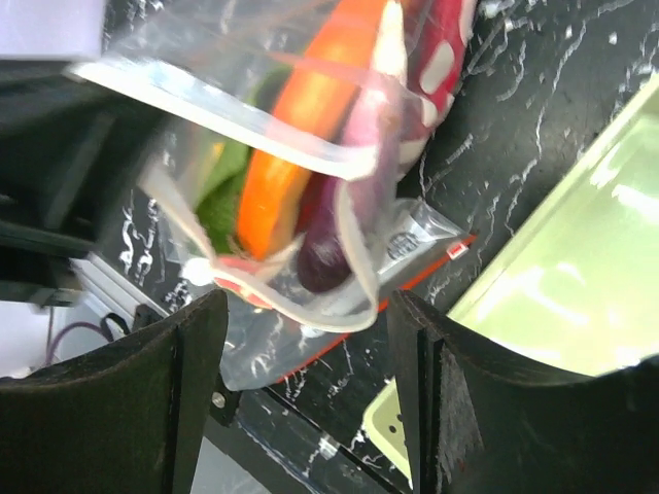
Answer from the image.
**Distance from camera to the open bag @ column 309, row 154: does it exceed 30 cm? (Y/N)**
N.

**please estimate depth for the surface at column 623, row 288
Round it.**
About 28 cm.

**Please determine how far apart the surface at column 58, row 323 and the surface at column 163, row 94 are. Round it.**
About 71 cm.

